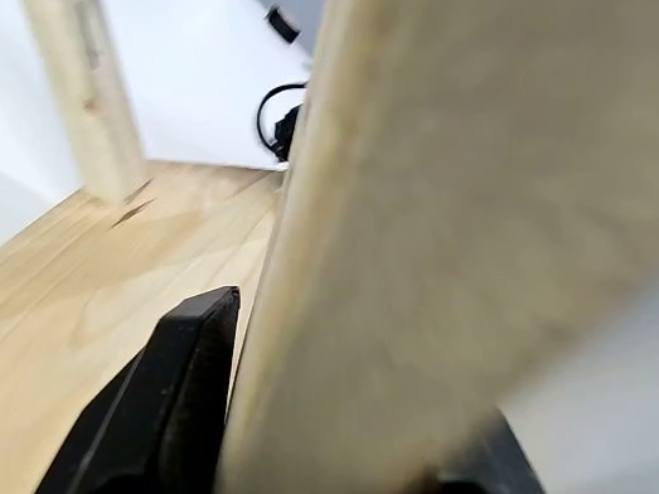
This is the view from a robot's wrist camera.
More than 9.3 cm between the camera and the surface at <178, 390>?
No
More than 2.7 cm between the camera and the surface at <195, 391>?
Yes
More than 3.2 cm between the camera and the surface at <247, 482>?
Yes
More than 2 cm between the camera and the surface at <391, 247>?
Yes
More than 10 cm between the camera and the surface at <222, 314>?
No
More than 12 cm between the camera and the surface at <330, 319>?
No
